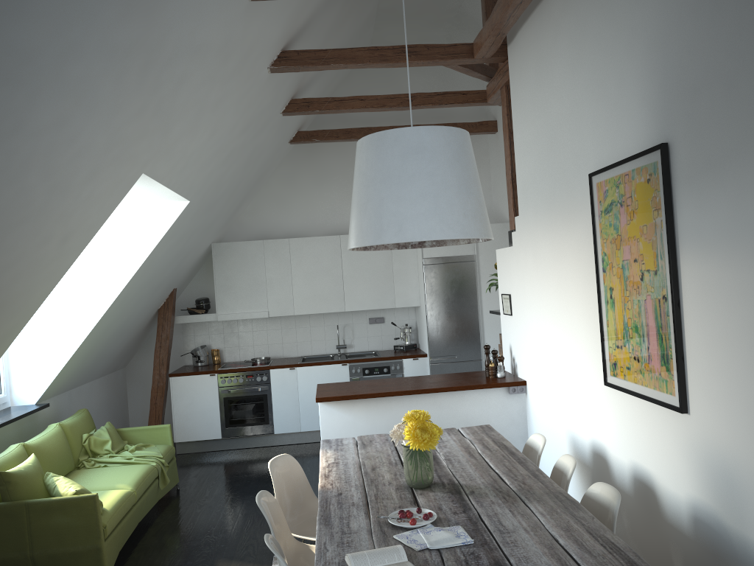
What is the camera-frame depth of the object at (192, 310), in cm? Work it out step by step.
Edge pixels: (180, 310), (208, 310)
Real size across the line of sight ≈ 33.3 cm
Size in the image = 208 - 180 = 28 px
Focal length ≈ 650 px
Distance from the camera = focal length × real size / size in the image = 650 × 33.3 / 28 = 773.0 cm
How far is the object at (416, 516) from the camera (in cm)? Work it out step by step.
Edge pixels: (390, 517), (435, 516)
Real size across the line of sight ≈ 18.8 cm
Size in the image = √((435 - 390)² + (517 - 516)²) = 45 px
Distance from the camera = focal length × real size / size in the image = 650 × 18.8 / 45 = 271.6 cm
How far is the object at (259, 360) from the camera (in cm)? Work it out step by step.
Edge pixels: (244, 361), (271, 359)
Real size across the line of sight ≈ 31.5 cm
Size in the image = √((271 - 244)² + (361 - 359)²) = 27 px
Distance from the camera = focal length × real size / size in the image = 650 × 31.5 / 27 = 758.3 cm
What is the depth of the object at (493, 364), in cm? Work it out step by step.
Edge pixels: (494, 351), (492, 377)
Real size across the line of sight ≈ 21.7 cm
Size in the image = √((494 - 492)² + (377 - 351)²) = 26 px
Distance from the camera = focal length × real size / size in the image = 650 × 21.7 / 26 = 542.5 cm
